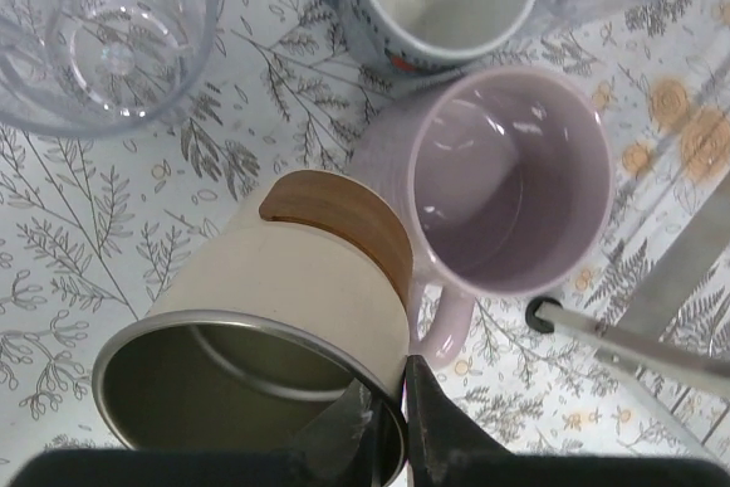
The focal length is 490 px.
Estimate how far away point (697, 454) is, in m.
0.367
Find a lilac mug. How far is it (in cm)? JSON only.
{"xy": [493, 165], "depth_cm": 26.6}
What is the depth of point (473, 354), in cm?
29.5
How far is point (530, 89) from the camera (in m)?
0.194
